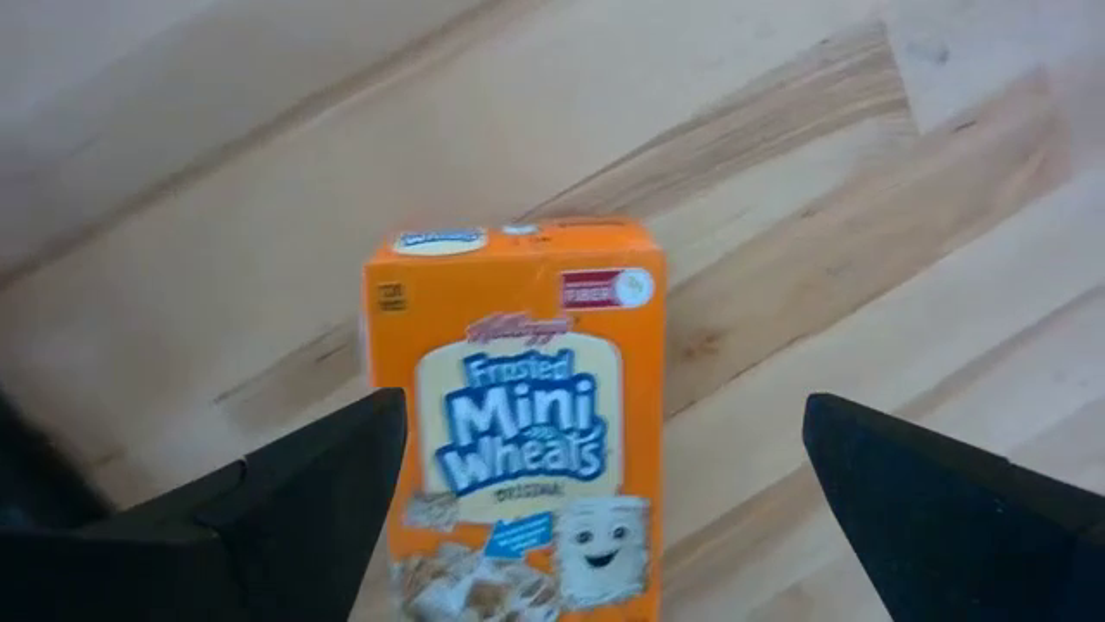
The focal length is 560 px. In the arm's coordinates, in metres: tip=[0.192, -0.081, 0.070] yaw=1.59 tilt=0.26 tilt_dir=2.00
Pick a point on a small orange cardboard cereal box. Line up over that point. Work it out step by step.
Small orange cardboard cereal box: pixel (515, 310)
Spot straight below the gripper: (572, 368)
Error right in the image ≈ -0.014 m
Error up in the image ≈ 0.015 m
Image right, in the arm's axes = (cos(yaw), sin(yaw)) = (cos(1.59), sin(1.59)) = (-0.019, 1.000)
Image up, in the arm's axes = (-sin(yaw), cos(yaw)) = (-1.000, -0.019)
Move = error right × image right + error up × image up = -0.014 × (-0.019, 1.000) + 0.015 × (-1.000, -0.019) = (-0.015, -0.014) m
New position = tip + move = (0.192, -0.081) + (-0.015, -0.014) = (0.177, -0.095) m
Length of the move = √((-0.015)² + (-0.014)²) = 0.021 m
Already lined up (within 0.02 m)? 0.021 ≥ 0.02, so no
